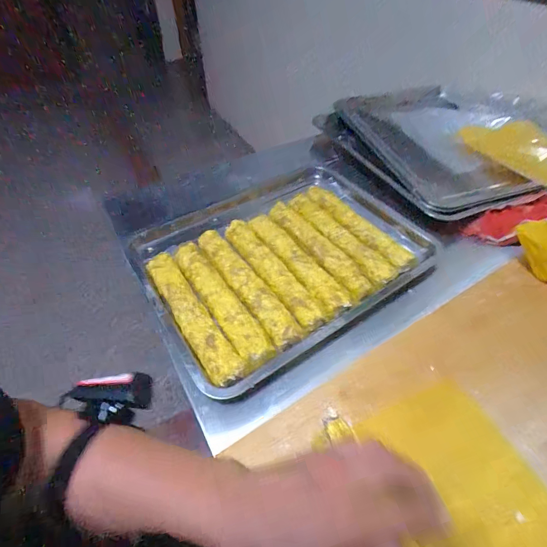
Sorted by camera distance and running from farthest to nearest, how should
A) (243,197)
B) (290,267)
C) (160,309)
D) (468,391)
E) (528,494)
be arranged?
(243,197) → (290,267) → (160,309) → (468,391) → (528,494)

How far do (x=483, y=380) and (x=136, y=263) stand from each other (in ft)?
1.569

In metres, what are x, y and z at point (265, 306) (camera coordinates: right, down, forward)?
(-0.010, 0.043, 0.431)

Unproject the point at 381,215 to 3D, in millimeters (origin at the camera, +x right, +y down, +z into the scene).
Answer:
(196, -105, 593)

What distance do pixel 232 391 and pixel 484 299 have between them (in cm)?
36.1

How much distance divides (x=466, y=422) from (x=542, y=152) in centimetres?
57.5

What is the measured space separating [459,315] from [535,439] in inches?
5.97

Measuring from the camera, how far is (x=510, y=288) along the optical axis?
18.13 inches

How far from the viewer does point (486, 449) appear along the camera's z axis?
12.85 inches

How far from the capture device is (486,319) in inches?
16.99

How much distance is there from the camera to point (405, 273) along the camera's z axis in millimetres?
478

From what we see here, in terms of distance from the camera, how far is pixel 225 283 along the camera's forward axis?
1.500ft

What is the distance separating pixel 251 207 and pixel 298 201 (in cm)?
8.7

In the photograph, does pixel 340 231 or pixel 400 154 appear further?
pixel 400 154

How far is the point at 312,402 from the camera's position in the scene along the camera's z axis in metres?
0.354

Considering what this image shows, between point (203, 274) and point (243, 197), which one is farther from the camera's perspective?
point (243, 197)

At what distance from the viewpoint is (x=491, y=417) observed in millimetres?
347

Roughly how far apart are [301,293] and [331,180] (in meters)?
0.304

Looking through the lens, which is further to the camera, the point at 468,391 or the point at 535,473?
the point at 468,391

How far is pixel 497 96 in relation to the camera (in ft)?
2.398

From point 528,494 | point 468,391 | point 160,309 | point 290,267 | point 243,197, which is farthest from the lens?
point 243,197

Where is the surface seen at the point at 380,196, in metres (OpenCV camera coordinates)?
(0.195, -0.141, 0.595)

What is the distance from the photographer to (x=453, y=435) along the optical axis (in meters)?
0.336
